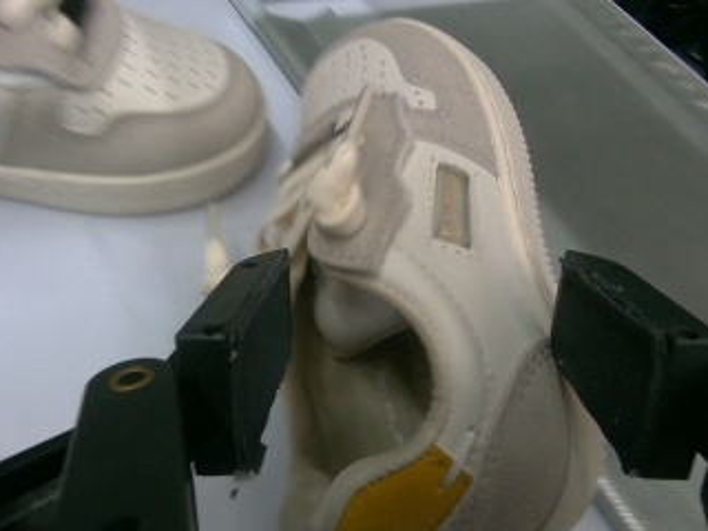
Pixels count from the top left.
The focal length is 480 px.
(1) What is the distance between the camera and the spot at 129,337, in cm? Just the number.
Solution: 15
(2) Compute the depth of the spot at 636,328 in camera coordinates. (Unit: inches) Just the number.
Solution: 3
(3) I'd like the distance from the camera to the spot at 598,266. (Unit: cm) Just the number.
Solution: 9
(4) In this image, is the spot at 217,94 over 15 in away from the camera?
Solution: no
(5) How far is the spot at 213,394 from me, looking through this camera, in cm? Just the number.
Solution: 7
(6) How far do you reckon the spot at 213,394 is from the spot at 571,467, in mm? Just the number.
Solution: 70
